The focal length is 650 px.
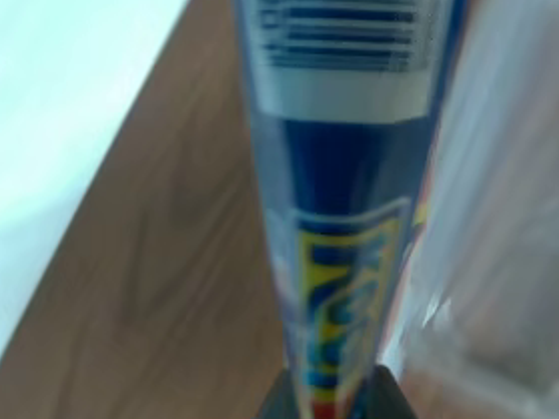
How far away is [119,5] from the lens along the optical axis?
0.540 meters

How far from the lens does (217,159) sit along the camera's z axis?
20.83 inches

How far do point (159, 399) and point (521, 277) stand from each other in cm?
27.0

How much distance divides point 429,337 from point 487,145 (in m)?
0.134

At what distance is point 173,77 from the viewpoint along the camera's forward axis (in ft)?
1.892

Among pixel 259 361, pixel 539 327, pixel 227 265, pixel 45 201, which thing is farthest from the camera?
pixel 45 201

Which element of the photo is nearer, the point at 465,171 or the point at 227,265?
the point at 465,171

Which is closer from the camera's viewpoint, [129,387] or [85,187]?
[129,387]

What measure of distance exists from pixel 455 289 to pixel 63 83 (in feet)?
1.109

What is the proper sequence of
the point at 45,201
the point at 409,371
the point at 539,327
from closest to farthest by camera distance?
the point at 539,327 < the point at 409,371 < the point at 45,201

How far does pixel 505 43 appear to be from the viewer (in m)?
0.431

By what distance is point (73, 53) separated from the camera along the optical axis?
1.699ft

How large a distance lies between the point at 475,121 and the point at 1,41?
0.338m

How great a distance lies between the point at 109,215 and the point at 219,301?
137mm

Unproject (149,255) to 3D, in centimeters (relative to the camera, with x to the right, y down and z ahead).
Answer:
(-10.3, 3.6, 52.9)

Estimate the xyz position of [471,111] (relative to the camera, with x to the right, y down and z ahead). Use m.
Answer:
(0.128, -0.065, 0.422)

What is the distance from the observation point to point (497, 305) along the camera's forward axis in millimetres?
401

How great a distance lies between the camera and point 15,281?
1.777 ft

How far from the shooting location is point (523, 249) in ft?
1.323

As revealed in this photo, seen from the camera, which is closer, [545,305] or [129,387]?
[545,305]

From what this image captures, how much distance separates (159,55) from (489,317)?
37.0 cm

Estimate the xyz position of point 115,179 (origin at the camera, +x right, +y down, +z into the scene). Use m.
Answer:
(-0.140, -0.026, 0.569)

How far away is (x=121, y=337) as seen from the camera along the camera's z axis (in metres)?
0.517
